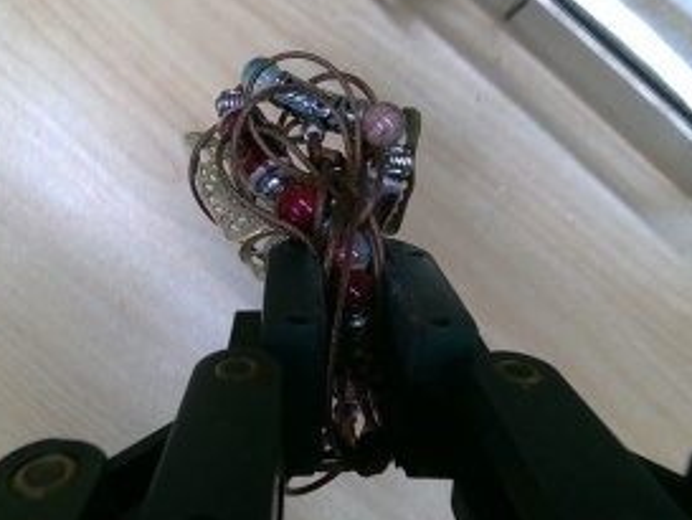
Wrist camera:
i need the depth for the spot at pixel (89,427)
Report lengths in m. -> 0.163 metres
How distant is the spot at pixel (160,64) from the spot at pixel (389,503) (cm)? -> 14.6 centimetres
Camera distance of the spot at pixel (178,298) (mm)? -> 158 millimetres
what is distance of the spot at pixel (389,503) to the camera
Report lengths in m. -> 0.171 metres
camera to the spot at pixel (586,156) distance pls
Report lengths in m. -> 0.157 metres
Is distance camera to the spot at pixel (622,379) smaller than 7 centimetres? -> no
